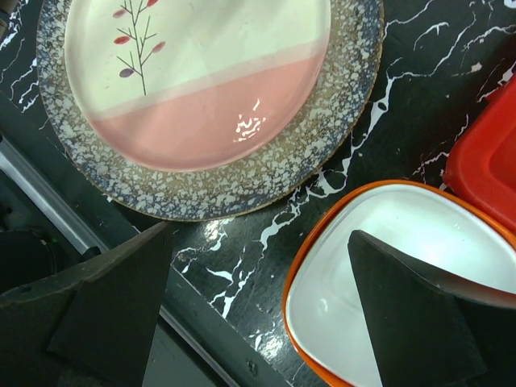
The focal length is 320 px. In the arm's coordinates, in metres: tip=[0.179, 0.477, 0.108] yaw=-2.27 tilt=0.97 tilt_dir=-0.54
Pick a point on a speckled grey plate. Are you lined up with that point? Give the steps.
Speckled grey plate: at (240, 187)
Where the gripper would land if lowered vertically: (287, 231)
Gap right in the image ≈ -0.030 m
Gap up in the image ≈ 0.032 m
Image right, in the arm's axes = (cos(yaw), sin(yaw)) = (cos(-2.27), sin(-2.27)) = (-0.644, -0.765)
Image up, in the arm's axes = (-sin(yaw), cos(yaw)) = (0.765, -0.644)
Move = gap right × image right + gap up × image up = -0.030 × (-0.644, -0.765) + 0.032 × (0.765, -0.644) = (0.044, 0.002) m
Goal = tip + move = (0.179, 0.477) + (0.044, 0.002) = (0.223, 0.479) m
Distance to move = √(0.044² + 0.002²) = 0.044 m
Lined up (within 0.02 m)? 0.044 ≥ 0.02, so no
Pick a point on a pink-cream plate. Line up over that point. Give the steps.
Pink-cream plate: at (187, 85)
Where the gripper would land if lowered vertically: (287, 231)
Gap right in the image ≈ -0.074 m
Gap up in the image ≈ 0.114 m
Image right, in the arm's axes = (cos(yaw), sin(yaw)) = (cos(-2.27), sin(-2.27)) = (-0.644, -0.765)
Image up, in the arm's axes = (-sin(yaw), cos(yaw)) = (0.765, -0.644)
Move = gap right × image right + gap up × image up = -0.074 × (-0.644, -0.765) + 0.114 × (0.765, -0.644) = (0.135, -0.017) m
Goal = tip + move = (0.179, 0.477) + (0.135, -0.017) = (0.314, 0.460) m
Distance to move = √(0.135² + (-0.017)²) = 0.136 m
Lined up before the move (within 0.02 m)? 0.136 ≥ 0.02, so no
